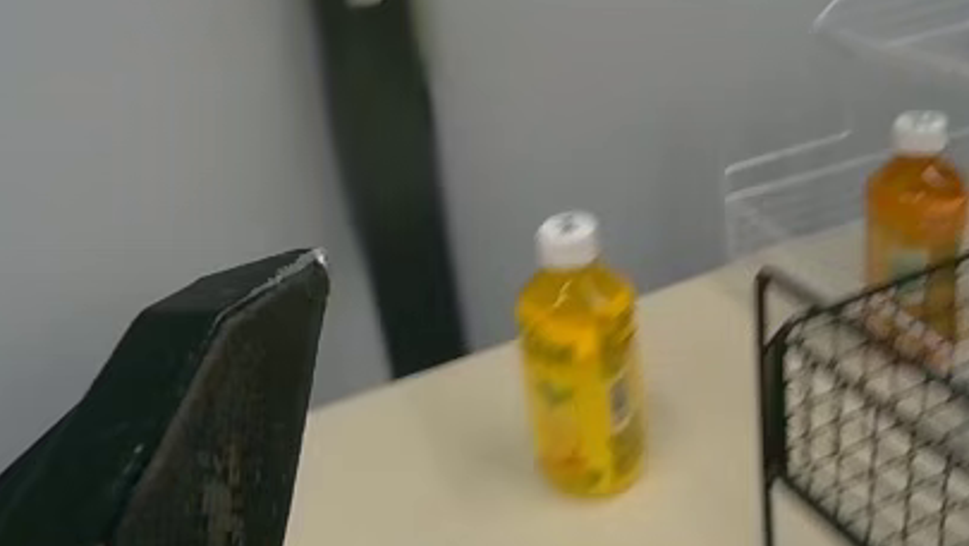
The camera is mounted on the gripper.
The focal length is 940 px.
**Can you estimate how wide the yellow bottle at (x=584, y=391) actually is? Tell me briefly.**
To grasp the yellow bottle at (x=584, y=391), the gripper must open about 58 millimetres.

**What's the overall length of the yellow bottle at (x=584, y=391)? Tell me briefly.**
The estimated length of the yellow bottle at (x=584, y=391) is 154 millimetres.

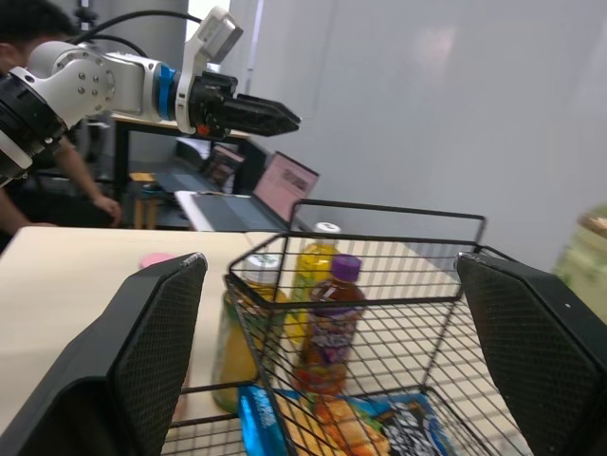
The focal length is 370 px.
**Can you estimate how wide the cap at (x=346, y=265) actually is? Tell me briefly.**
To grasp the cap at (x=346, y=265), the gripper must open about 26 millimetres.

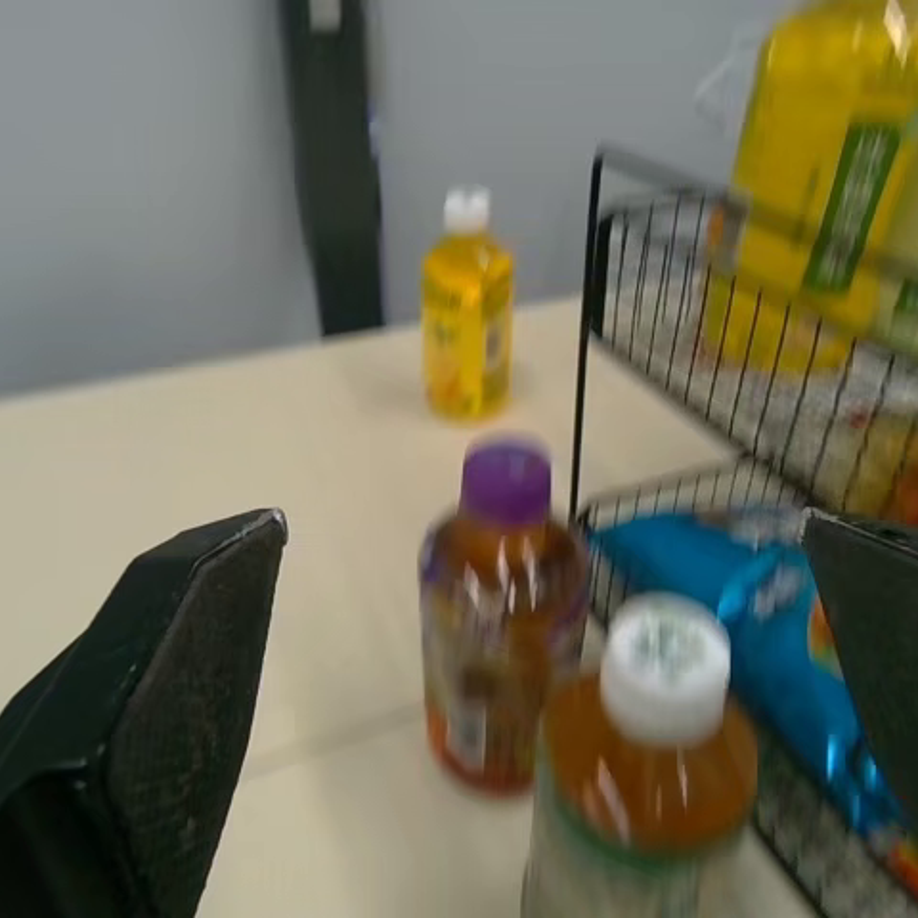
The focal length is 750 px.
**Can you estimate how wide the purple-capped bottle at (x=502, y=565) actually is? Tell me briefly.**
To grasp the purple-capped bottle at (x=502, y=565), the gripper must open about 56 millimetres.

